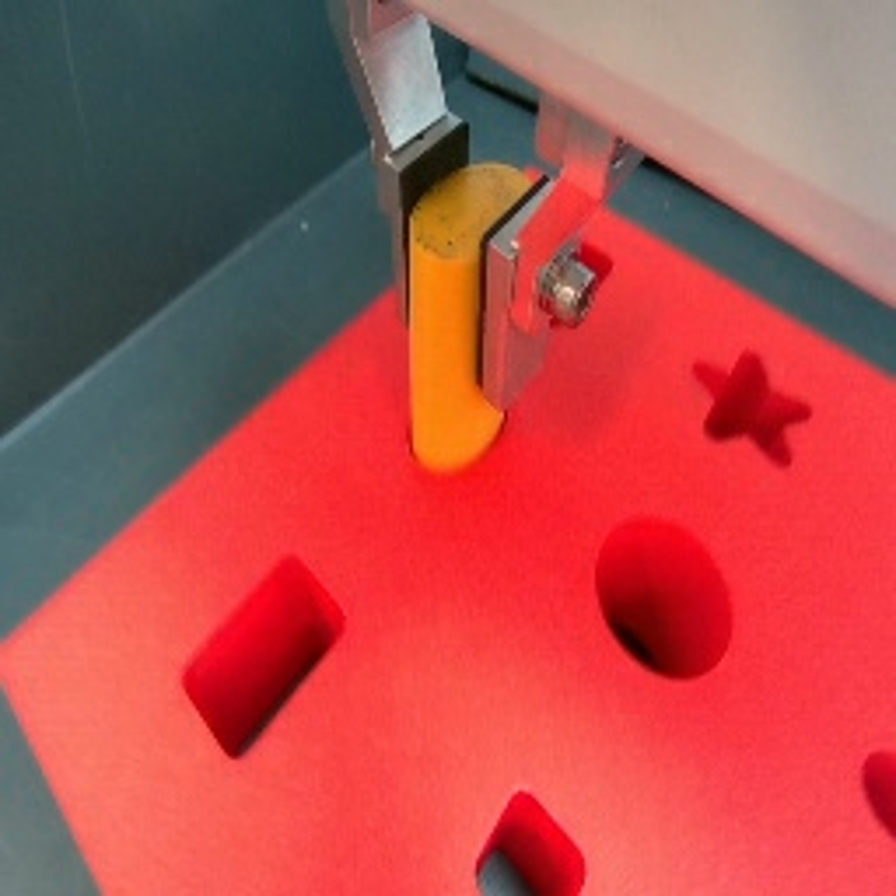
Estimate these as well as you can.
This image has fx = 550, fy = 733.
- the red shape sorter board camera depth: 176 millimetres
